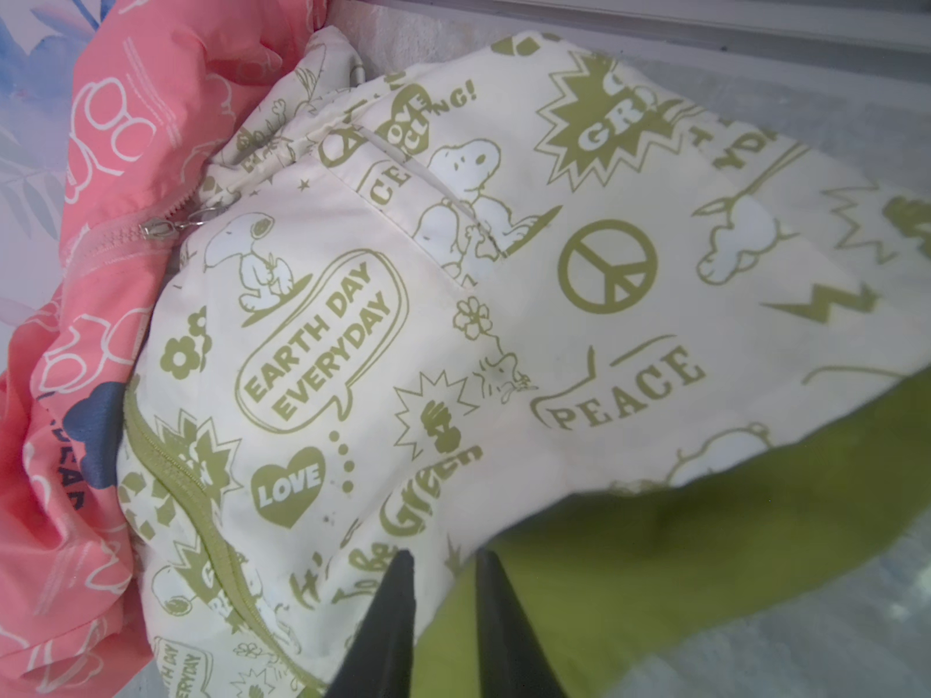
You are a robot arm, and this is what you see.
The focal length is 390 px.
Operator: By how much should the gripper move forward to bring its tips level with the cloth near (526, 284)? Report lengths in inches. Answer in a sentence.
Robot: The fingertips would draw level with the cloth near (526, 284) after a forward move of 3.0in.
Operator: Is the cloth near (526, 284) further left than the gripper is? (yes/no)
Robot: no
